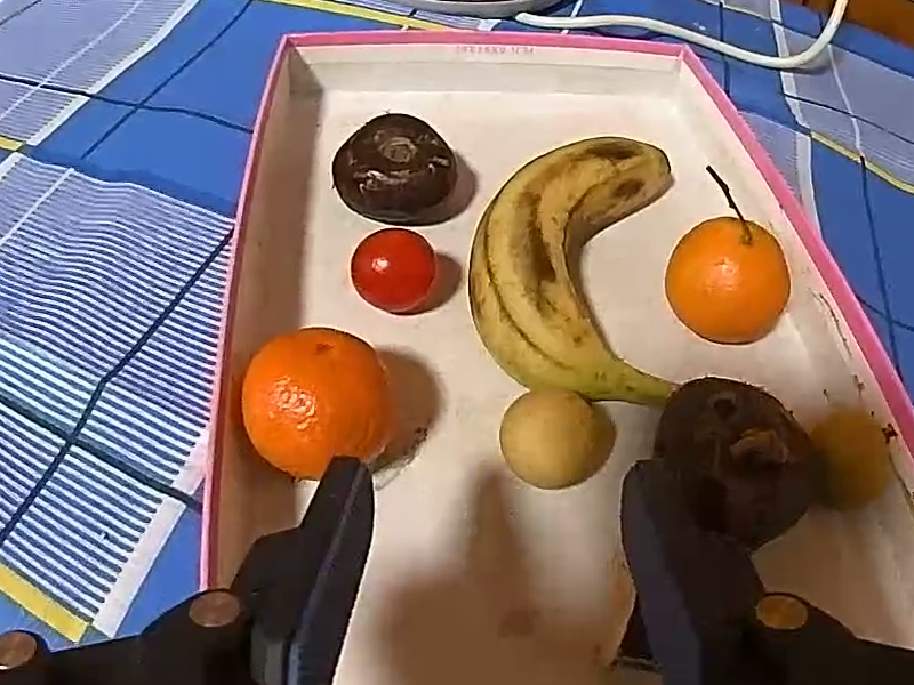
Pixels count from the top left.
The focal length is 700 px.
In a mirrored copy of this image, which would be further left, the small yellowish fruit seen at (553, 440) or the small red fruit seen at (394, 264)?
the small yellowish fruit
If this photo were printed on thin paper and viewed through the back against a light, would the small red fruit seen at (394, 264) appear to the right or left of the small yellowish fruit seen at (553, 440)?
right
